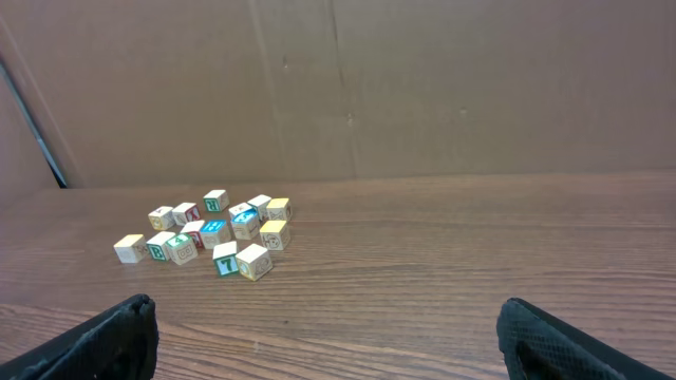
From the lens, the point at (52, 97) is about 85 centimetres away.
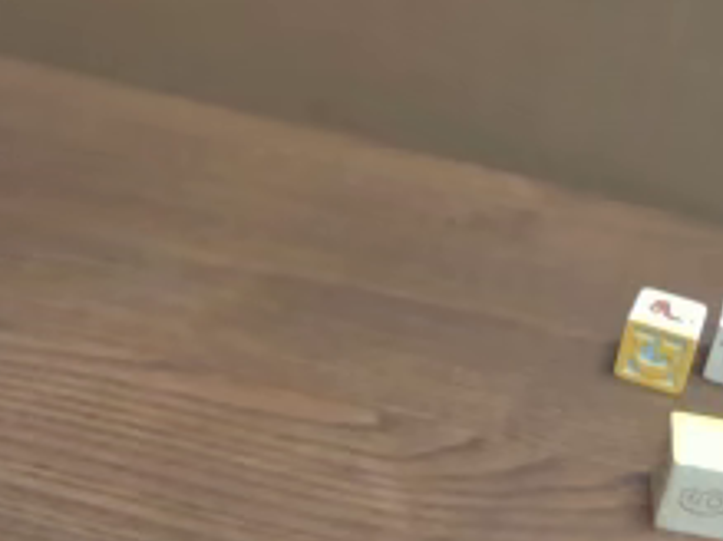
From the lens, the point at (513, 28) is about 61 centimetres away.
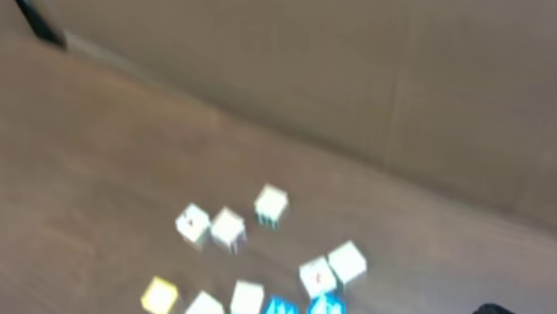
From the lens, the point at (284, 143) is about 63 centimetres away.
